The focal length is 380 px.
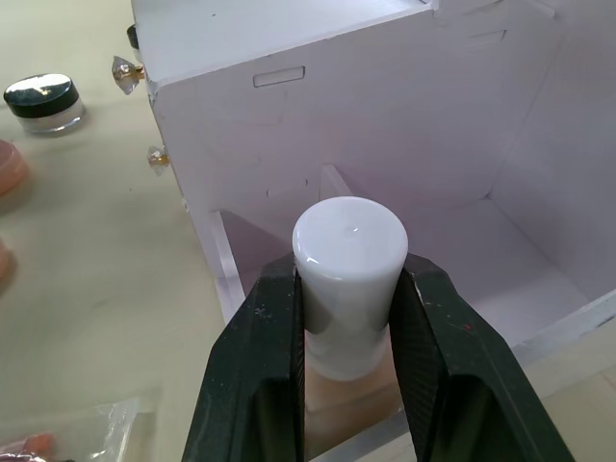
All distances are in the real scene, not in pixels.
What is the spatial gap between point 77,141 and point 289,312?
311 millimetres

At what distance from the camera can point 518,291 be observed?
197 mm

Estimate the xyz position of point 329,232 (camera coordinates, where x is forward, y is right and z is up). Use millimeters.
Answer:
(79, 4, -1)

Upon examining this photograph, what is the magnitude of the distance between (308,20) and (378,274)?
12.2 cm

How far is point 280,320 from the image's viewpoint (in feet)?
0.226

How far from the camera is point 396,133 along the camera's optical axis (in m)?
0.175

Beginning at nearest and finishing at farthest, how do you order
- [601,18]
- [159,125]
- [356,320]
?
1. [356,320]
2. [159,125]
3. [601,18]

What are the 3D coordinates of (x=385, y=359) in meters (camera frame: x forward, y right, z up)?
(0.106, 0.021, -0.037)

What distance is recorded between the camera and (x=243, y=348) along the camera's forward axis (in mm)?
63

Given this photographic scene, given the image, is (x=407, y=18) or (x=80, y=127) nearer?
(x=407, y=18)

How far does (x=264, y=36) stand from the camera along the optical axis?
143 mm

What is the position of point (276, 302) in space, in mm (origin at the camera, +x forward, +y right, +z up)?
(74, -6, -15)

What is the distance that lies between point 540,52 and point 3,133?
390 millimetres

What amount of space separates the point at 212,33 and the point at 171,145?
4.9cm

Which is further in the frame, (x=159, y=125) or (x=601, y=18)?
(x=601, y=18)

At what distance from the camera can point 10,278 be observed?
0.219 m

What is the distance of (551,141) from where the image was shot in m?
0.191

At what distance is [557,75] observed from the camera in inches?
7.05

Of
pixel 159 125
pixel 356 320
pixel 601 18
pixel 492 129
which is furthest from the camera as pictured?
pixel 492 129

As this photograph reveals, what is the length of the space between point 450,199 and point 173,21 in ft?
0.570

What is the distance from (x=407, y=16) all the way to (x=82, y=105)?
0.307 meters

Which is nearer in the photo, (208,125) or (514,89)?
(208,125)

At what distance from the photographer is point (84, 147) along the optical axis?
11.85 inches
